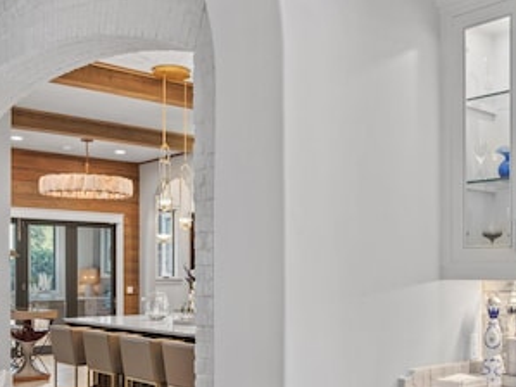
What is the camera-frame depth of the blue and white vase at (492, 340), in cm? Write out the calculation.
Opposite edges: (493, 297), (493, 384)
True size parallel to the image plane ≈ 35.8 cm
Apparent size = 384 - 297 = 87 px
Focal length ≈ 710 px
Depth = focal length * true size / apparent size = 710 * 35.8 / 87 = 292.2 cm
